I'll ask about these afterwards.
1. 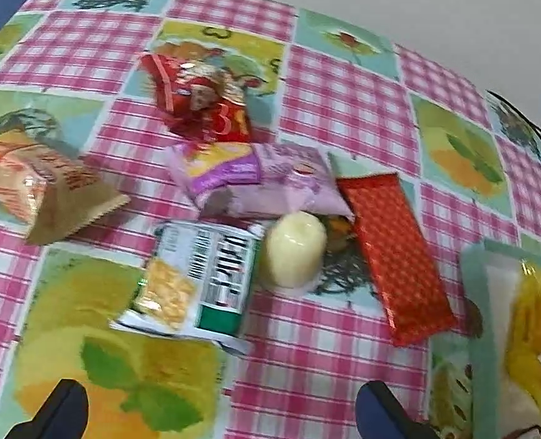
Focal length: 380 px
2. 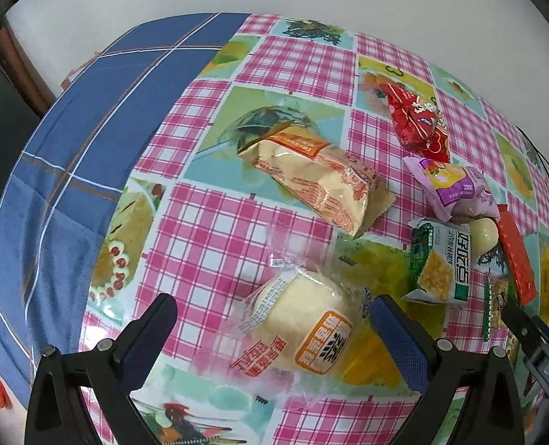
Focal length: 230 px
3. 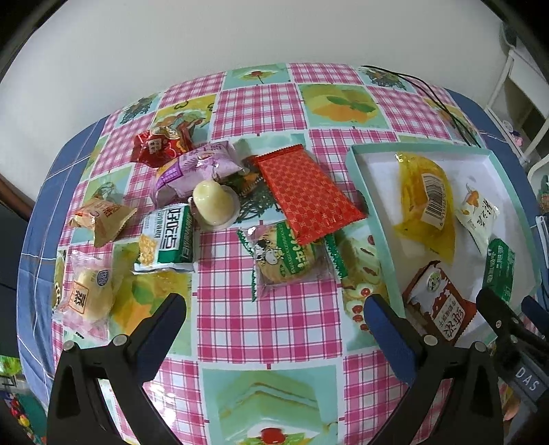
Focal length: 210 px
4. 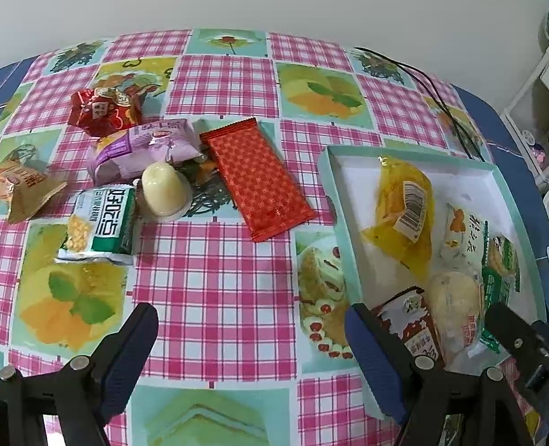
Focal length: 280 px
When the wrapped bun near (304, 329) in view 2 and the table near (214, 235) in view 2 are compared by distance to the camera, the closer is the wrapped bun.
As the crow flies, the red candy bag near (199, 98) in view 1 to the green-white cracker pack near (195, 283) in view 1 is eleven centimetres.
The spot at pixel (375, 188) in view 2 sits fourteen centimetres from the camera.
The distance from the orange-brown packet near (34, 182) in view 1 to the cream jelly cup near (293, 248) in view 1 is fourteen centimetres.
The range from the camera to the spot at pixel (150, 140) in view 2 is eighteen centimetres.
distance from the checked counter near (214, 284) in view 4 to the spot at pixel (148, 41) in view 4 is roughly thirty-seven centimetres
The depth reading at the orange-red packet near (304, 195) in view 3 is seventeen centimetres.
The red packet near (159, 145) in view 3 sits twenty centimetres from the camera.
